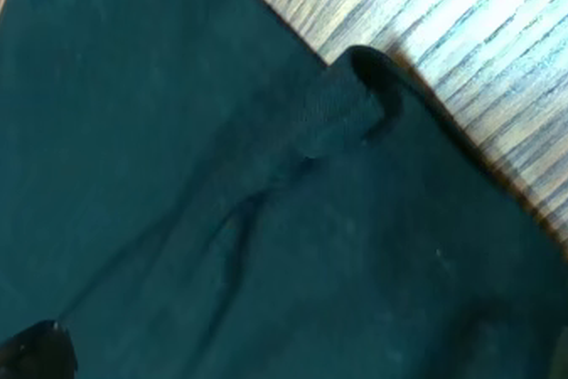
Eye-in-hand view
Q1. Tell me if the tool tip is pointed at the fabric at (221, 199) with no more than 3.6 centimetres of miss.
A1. No.

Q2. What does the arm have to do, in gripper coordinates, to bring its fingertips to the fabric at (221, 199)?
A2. Left 3.7 centimetres; down 3.8 centimetres; forward 12.2 centimetres.

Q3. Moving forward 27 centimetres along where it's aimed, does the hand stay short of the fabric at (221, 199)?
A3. No.

